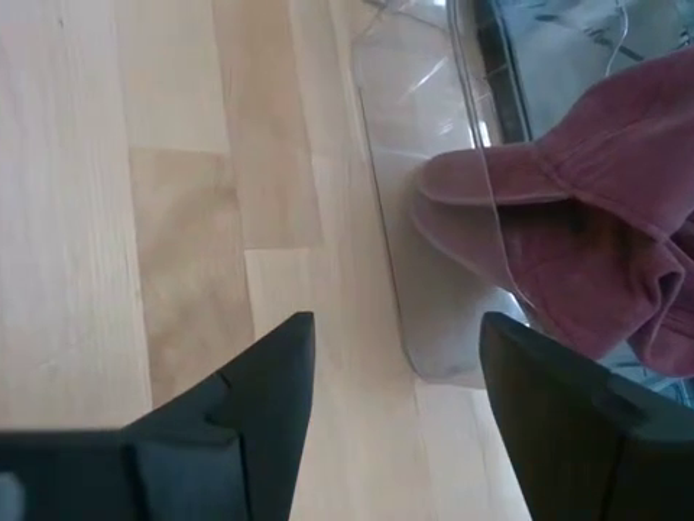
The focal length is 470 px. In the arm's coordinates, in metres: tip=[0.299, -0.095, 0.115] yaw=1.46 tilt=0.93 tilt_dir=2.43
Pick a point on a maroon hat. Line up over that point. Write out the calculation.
Maroon hat: at (635, 248)
Where the gripper would land: (202, 386)
Gap right in the picture: about 0.098 m
Gap up in the picture: about 0.042 m
Picture right, in the arm's axes = (cos(yaw), sin(yaw)) = (cos(1.46), sin(1.46)) = (0.111, 0.994)
Picture up, in the arm's axes = (-sin(yaw), cos(yaw)) = (-0.994, 0.111)
Move = gap right * picture right + gap up * picture up = 0.098 * (0.111, 0.994) + 0.042 * (-0.994, 0.111) = (-0.031, 0.102) m
New position = tip + move = (0.299, -0.095) + (-0.031, 0.102) = (0.268, 0.007) m
Distance to move = sqrt((-0.031)^2 + 0.102^2) = 0.107 m
Lined up already (within 0.02 m)? 0.107 >= 0.02, so no
